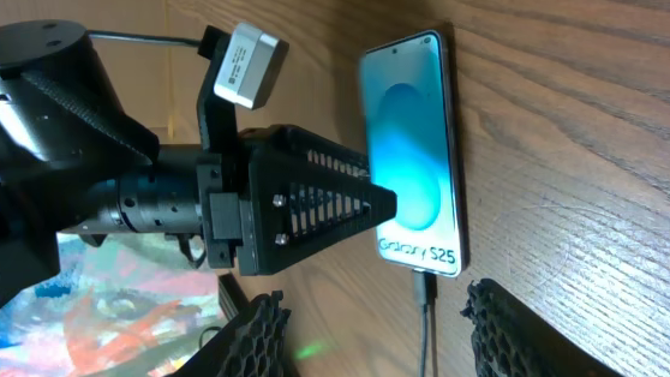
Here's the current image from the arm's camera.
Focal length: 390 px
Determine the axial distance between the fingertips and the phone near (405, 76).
approximately 0.170 m
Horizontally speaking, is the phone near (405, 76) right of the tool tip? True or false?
true
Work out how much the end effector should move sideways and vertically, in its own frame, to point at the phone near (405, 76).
right: 0.025 m; up: 0.028 m
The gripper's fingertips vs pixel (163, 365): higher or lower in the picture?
higher
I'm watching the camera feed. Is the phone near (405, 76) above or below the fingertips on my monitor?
above
